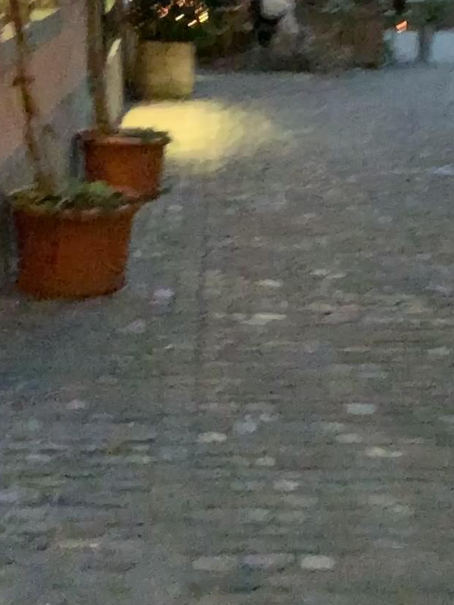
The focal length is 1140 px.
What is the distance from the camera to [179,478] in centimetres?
298

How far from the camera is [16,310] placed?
14.1ft

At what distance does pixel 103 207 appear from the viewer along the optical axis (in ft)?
16.0

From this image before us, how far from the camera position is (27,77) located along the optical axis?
4.86 m

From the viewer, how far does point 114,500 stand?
287 cm

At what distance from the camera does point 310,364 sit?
3814mm

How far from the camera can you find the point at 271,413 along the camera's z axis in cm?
340

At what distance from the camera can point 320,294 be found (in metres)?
4.46

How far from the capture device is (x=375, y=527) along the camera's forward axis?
2.75m
